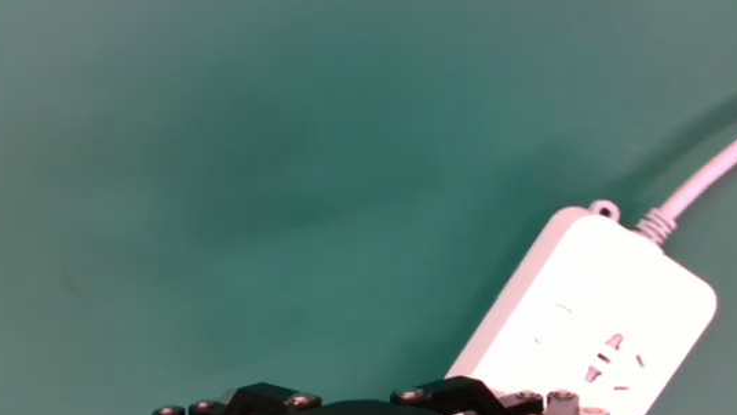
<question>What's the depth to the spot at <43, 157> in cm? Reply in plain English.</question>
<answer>Its depth is about 25.2 centimetres.</answer>
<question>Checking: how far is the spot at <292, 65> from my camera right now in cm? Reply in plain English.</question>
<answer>It's 25.6 centimetres away.</answer>
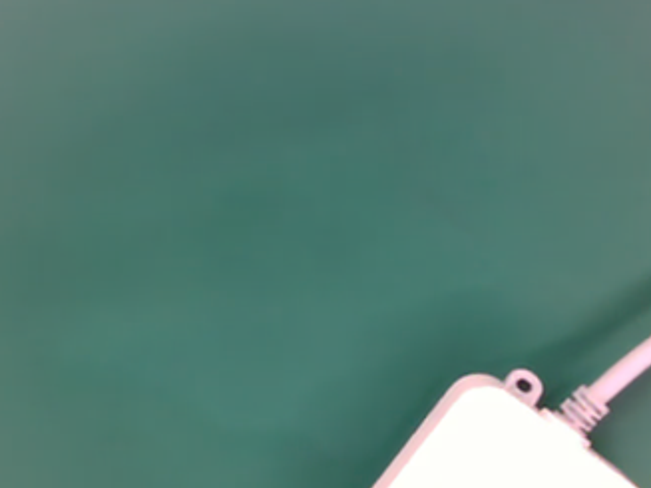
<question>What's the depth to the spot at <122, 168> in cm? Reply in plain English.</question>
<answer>Its depth is about 32.1 centimetres.</answer>
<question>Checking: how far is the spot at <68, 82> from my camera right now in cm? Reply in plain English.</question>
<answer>It's 32.2 centimetres away.</answer>
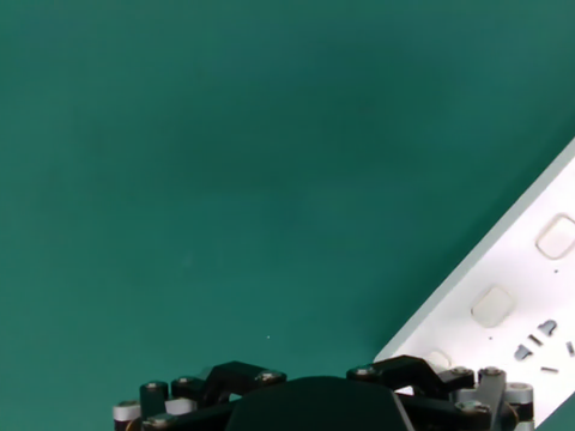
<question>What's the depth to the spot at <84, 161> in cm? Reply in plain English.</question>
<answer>Its depth is about 29.9 centimetres.</answer>
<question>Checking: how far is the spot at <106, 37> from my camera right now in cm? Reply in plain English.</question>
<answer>It's 28.3 centimetres away.</answer>
